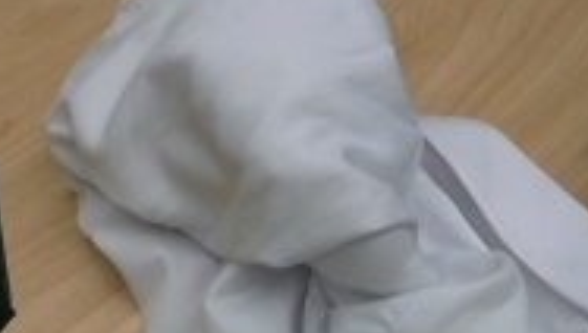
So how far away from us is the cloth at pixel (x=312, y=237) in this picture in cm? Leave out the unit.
18.5
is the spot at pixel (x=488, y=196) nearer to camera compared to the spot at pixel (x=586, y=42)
Yes.
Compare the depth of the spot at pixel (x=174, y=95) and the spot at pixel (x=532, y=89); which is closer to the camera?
spot at pixel (x=174, y=95)
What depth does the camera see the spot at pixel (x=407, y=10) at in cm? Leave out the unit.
39.1
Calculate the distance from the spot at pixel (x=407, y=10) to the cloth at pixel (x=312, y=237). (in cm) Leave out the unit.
23.9
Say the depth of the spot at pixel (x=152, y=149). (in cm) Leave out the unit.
23.2
